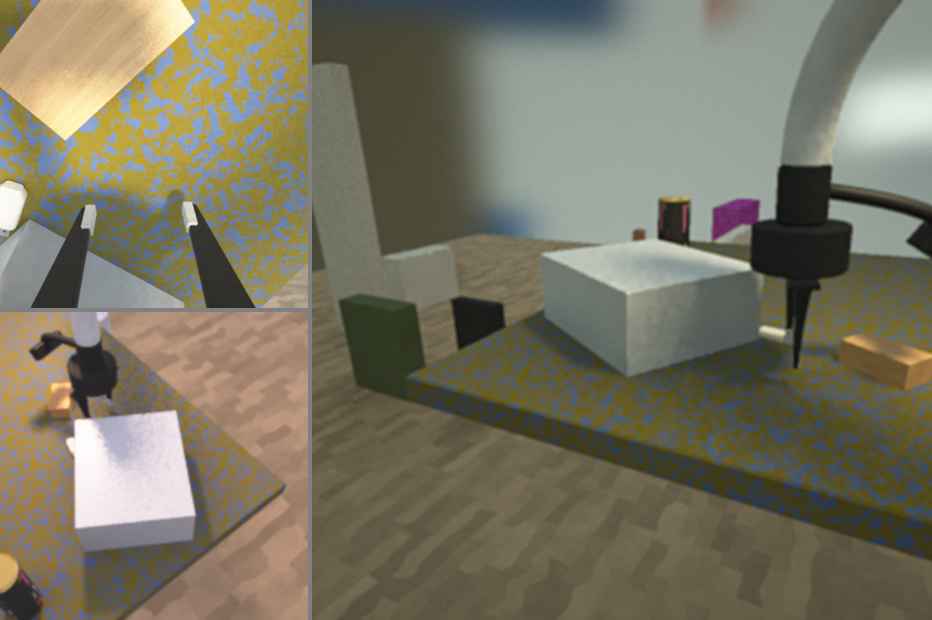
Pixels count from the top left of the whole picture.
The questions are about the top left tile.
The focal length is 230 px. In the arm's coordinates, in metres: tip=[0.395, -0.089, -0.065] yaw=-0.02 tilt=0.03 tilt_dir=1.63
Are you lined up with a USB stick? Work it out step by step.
USB stick: at (6, 208)
Spot straight below the gripper: (138, 187)
Gap right in the picture ≈ -0.083 m
Gap up in the picture ≈ -0.006 m
Picture right, in the arm's axes = (cos(yaw), sin(yaw)) = (cos(-0.02), sin(-0.02)) = (1.000, -0.020)
Picture up, in the arm's axes = (-sin(yaw), cos(yaw)) = (0.020, 1.000)
Move = gap right × picture right + gap up × picture up = -0.083 × (1.000, -0.020) + (-0.006) × (0.020, 1.000) = (-0.083, -0.004) m
Goal = tip + move = (0.395, -0.089) + (-0.083, -0.004) = (0.312, -0.093) m
Length of the move = √((-0.083)² + (-0.004)²) = 0.083 m
Lined up (within 0.02 m)? 0.083 ≥ 0.02, so no
